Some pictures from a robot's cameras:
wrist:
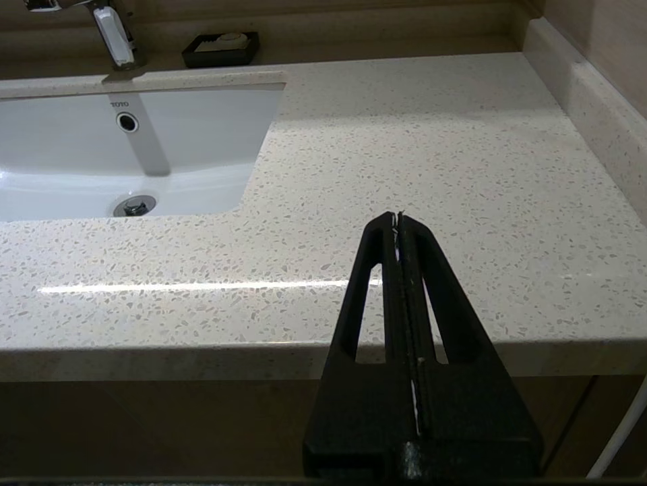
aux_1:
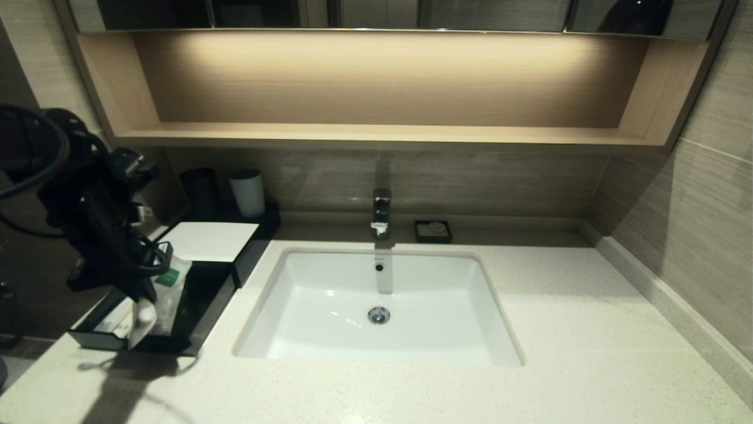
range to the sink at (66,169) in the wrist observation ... 27.4 inches.
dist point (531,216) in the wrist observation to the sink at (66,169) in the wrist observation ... 26.8 inches.
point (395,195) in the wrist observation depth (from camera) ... 13.5 inches.
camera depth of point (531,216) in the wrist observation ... 11.9 inches.
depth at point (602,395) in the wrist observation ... 10.6 inches.
